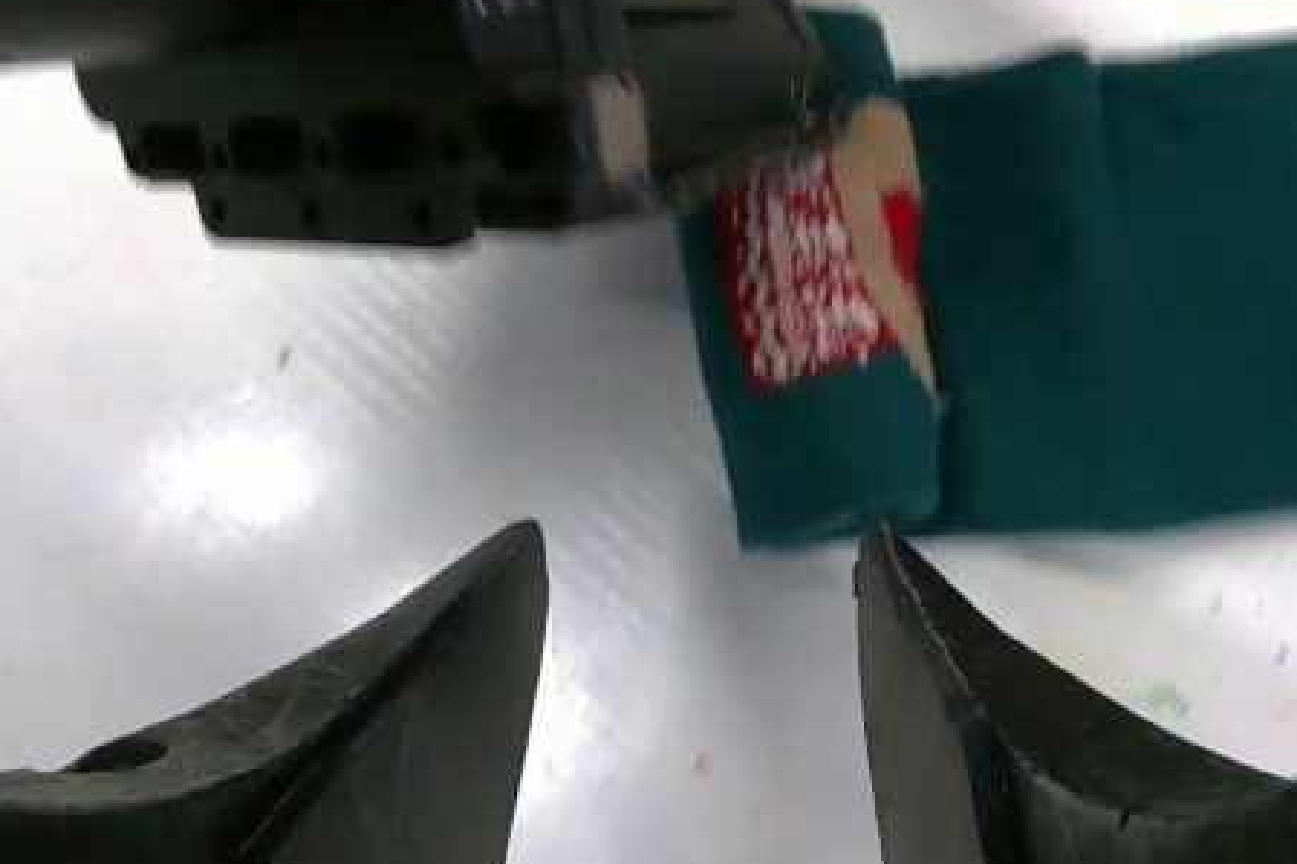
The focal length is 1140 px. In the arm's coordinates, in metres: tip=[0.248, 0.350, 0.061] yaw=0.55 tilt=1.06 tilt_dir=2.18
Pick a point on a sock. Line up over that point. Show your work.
Sock: pixel (1281, 275)
Where the gripper would land: (743, 573)
Offset right in the picture ≈ 0.094 m
Offset up in the picture ≈ 0.050 m
Picture right, in the arm's axes = (cos(yaw), sin(yaw)) = (cos(0.55), sin(0.55)) = (0.853, 0.523)
Picture up, in the arm's axes = (-sin(yaw), cos(yaw)) = (-0.523, 0.853)
Move = offset right × picture right + offset up × picture up = 0.094 × (0.853, 0.523) + 0.050 × (-0.523, 0.853) = (0.054, 0.092) m
Goal = tip + move = (0.248, 0.350) + (0.054, 0.092) = (0.302, 0.442) m
Distance to move = √(0.054² + 0.092²) = 0.107 m
Lined up before the move (within 0.02 m)? 0.107 ≥ 0.02, so no
